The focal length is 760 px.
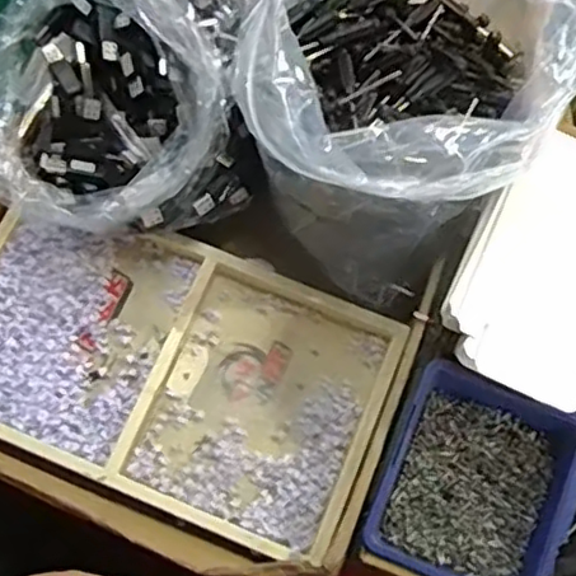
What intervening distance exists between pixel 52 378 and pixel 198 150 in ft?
0.662

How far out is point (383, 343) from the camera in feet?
1.954

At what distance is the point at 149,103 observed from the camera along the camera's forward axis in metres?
0.611

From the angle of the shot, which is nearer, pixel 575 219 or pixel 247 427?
pixel 575 219

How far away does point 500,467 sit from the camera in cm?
54.4

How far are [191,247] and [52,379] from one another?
14.6 centimetres

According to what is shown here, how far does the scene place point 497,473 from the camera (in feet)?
1.785

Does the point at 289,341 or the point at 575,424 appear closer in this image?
the point at 575,424

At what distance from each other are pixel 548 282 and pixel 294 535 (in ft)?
0.814

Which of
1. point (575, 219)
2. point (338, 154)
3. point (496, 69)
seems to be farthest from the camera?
point (496, 69)

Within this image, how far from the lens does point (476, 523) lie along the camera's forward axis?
53.3cm

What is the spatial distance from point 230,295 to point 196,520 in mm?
175

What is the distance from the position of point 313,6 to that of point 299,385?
0.282m

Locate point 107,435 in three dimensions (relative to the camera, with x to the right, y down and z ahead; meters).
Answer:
(-0.134, 0.109, 0.559)

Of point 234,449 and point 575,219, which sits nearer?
point 575,219

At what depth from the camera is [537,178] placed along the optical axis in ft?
1.681

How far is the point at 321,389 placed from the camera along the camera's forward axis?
58.4cm

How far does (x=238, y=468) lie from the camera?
56.1 centimetres

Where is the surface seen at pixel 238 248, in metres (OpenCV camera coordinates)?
(-0.042, -0.033, 0.642)

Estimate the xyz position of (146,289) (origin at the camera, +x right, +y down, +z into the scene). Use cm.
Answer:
(-11.2, 0.1, 60.6)

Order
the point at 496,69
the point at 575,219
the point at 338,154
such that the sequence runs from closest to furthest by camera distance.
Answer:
the point at 338,154
the point at 575,219
the point at 496,69

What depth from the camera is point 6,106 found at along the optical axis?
22.33 inches

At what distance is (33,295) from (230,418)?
17.9 cm
